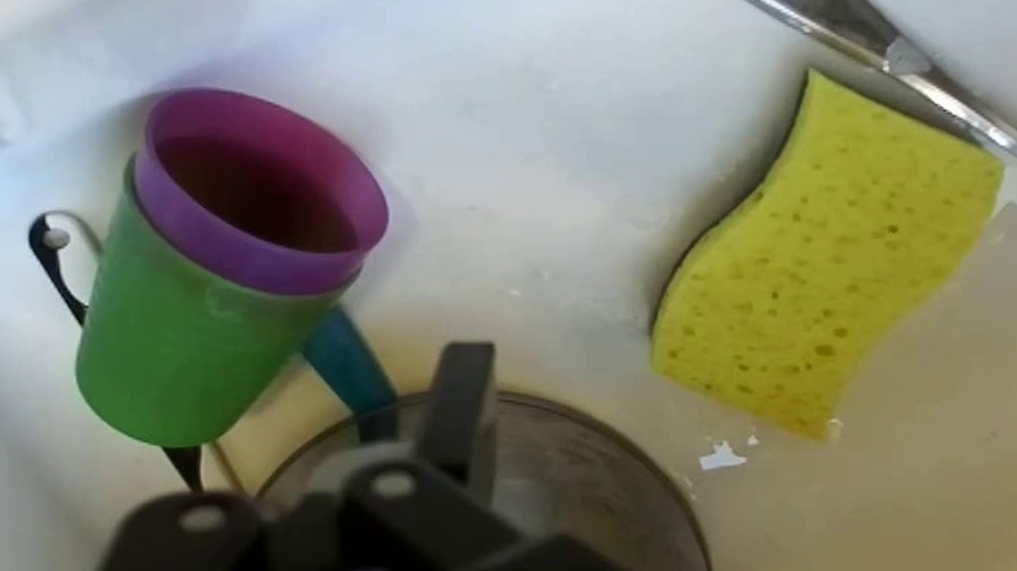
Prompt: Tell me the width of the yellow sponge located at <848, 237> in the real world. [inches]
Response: About 2.7 in.

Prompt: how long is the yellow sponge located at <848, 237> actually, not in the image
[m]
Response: It's 0.115 m long.

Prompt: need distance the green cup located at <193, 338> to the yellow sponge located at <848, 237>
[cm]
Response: That's roughly 21.0 cm.

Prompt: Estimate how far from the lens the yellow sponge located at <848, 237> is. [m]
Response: Roughly 0.351 m.

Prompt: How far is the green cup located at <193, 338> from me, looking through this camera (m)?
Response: Around 0.320 m.

